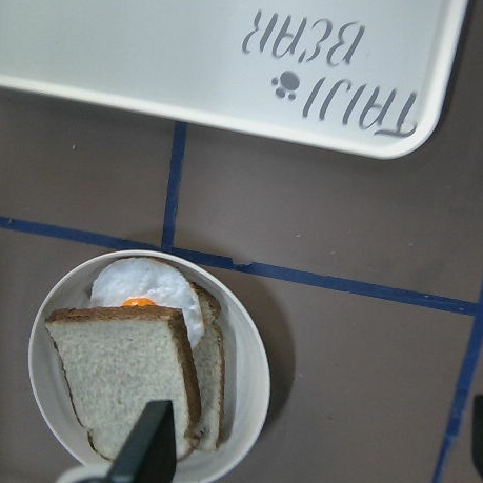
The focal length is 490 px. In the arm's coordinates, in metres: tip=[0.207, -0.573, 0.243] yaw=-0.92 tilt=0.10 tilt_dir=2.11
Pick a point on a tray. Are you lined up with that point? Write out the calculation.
Tray: at (325, 62)
Spot straight below the gripper: (328, 276)
Gap right in the picture ≈ 0.000 m
Gap up in the picture ≈ 0.157 m
Picture right, in the arm's axes = (cos(yaw), sin(yaw)) = (cos(-0.92), sin(-0.92)) = (0.606, -0.796)
Picture up, in the arm's axes = (-sin(yaw), cos(yaw)) = (0.796, 0.606)
Move = gap right * picture right + gap up * picture up = 0.000 * (0.606, -0.796) + 0.157 * (0.796, 0.606) = (0.125, 0.095) m
Target = tip + move = (0.207, -0.573) + (0.125, 0.095) = (0.332, -0.478) m
Distance to move = sqrt(0.125^2 + 0.095^2) = 0.157 m
Lined up (within 0.02 m)? 0.157 >= 0.02, so no
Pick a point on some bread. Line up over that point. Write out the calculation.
Bread: at (126, 357)
Spot straight below the gripper: (328, 276)
Gap right in the picture ≈ -0.151 m
Gap up in the picture ≈ -0.056 m
Picture right, in the arm's axes = (cos(yaw), sin(yaw)) = (cos(-0.92), sin(-0.92)) = (0.606, -0.796)
Picture up, in the arm's axes = (-sin(yaw), cos(yaw)) = (0.796, 0.606)
Move = gap right * picture right + gap up * picture up = -0.151 * (0.606, -0.796) + (-0.056) * (0.796, 0.606) = (-0.136, 0.086) m
Target = tip + move = (0.207, -0.573) + (-0.136, 0.086) = (0.071, -0.487) m
Distance to move = sqrt((-0.136)^2 + 0.086^2) = 0.161 m
Lined up before the move (within 0.02 m)? 0.161 >= 0.02, so no
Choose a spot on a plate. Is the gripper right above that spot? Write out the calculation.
Plate: at (247, 375)
Spot straight below the gripper: (328, 276)
Gap right in the picture ≈ -0.065 m
Gap up in the picture ≈ -0.081 m
Picture right, in the arm's axes = (cos(yaw), sin(yaw)) = (cos(-0.92), sin(-0.92)) = (0.606, -0.796)
Picture up, in the arm's axes = (-sin(yaw), cos(yaw)) = (0.796, 0.606)
Move = gap right * picture right + gap up * picture up = -0.065 * (0.606, -0.796) + (-0.081) * (0.796, 0.606) = (-0.104, 0.003) m
Target = tip + move = (0.207, -0.573) + (-0.104, 0.003) = (0.103, -0.570) m
Distance to move = sqrt((-0.104)^2 + 0.003^2) = 0.104 m
Lined up (within 0.02 m)? 0.104 >= 0.02, so no
